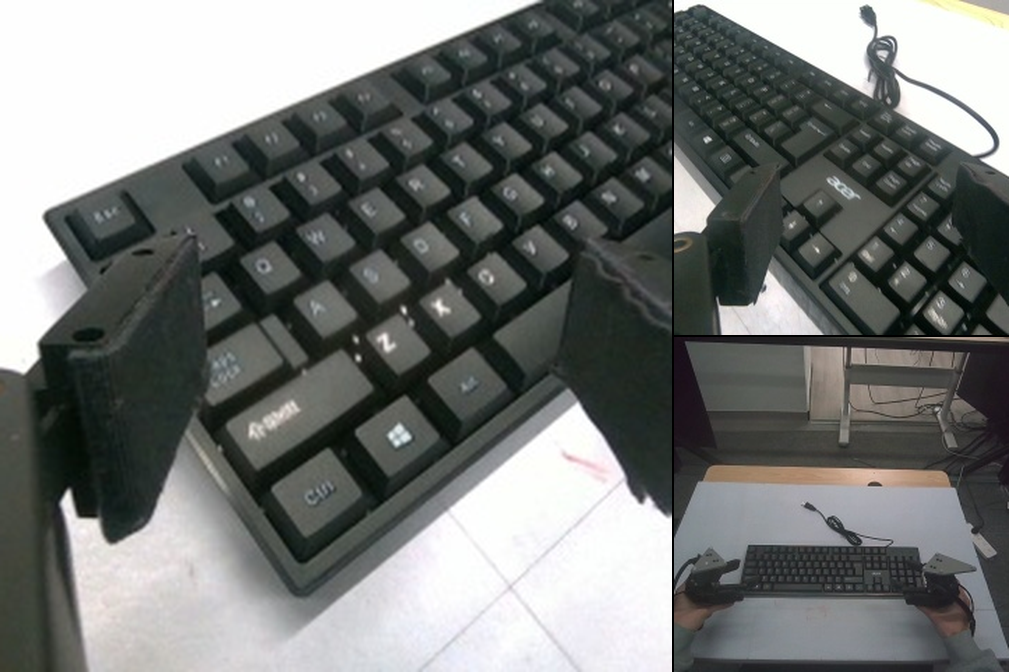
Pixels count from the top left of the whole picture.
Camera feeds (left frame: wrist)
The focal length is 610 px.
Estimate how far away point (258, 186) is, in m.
0.186
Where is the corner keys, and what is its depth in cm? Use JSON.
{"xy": [323, 407], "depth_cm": 14.9}
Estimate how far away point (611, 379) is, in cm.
9.6
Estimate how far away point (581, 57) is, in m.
0.230
